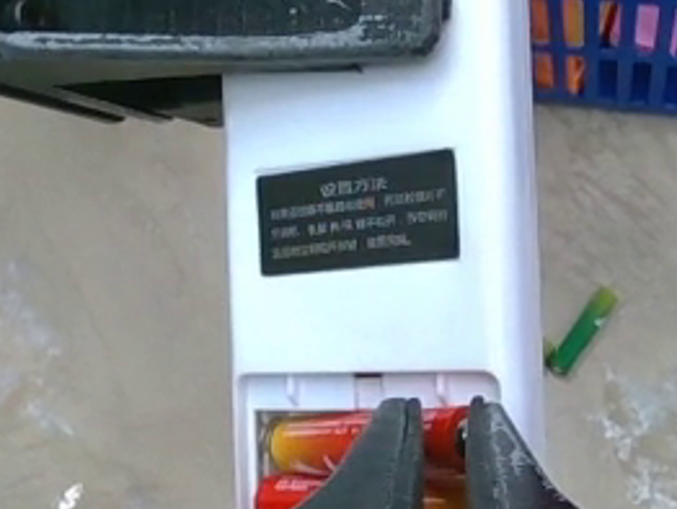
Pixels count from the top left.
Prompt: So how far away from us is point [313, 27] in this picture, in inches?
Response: 6.3 inches.

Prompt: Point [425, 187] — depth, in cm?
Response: 15.7 centimetres.

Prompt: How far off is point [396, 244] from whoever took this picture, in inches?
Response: 6.3 inches.

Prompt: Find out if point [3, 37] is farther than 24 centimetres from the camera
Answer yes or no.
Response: No.

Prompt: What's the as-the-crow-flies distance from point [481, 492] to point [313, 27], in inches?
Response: 3.2 inches.

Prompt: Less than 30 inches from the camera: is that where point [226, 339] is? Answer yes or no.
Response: Yes.

